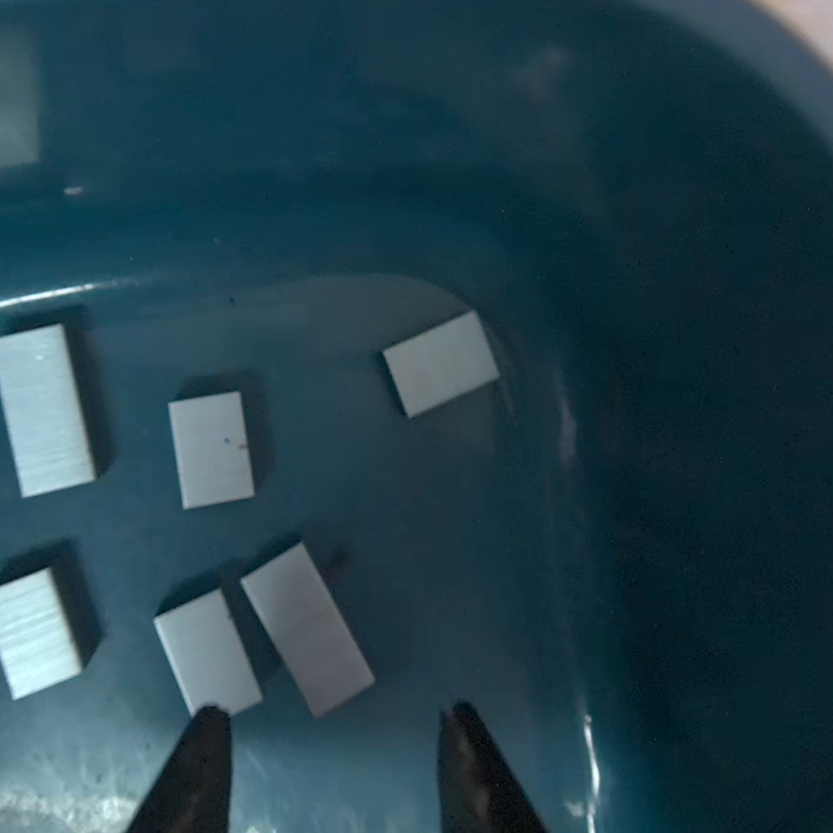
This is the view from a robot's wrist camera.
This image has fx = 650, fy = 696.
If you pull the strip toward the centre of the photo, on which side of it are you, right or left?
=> Right
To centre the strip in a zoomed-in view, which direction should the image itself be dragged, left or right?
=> Right
